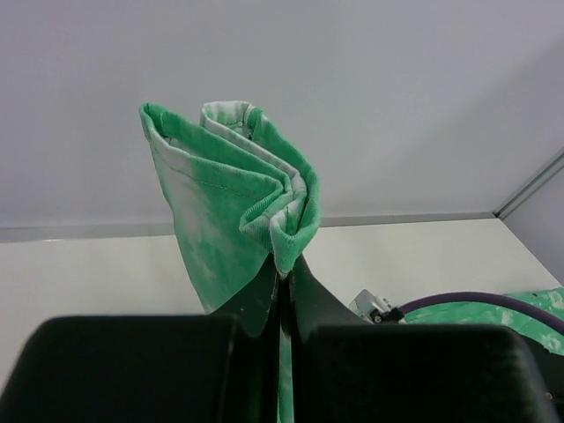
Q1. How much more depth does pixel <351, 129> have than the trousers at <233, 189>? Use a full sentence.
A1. The additional distance from the camera to pixel <351, 129>, beyond the trousers at <233, 189>, is 0.343 metres.

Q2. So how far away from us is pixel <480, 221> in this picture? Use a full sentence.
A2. In this image, the depth of pixel <480, 221> is roughly 0.852 metres.

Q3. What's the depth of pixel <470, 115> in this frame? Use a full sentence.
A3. Pixel <470, 115> is at a depth of 0.574 metres.

